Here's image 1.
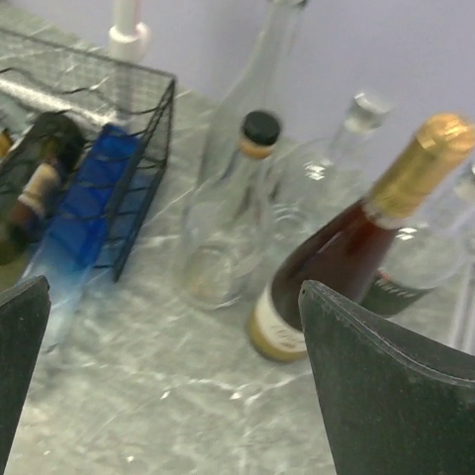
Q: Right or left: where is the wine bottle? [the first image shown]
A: right
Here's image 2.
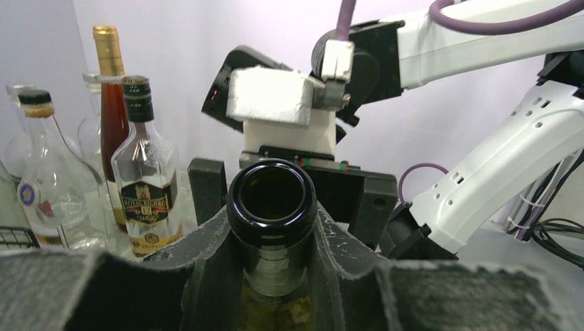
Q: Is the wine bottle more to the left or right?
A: left
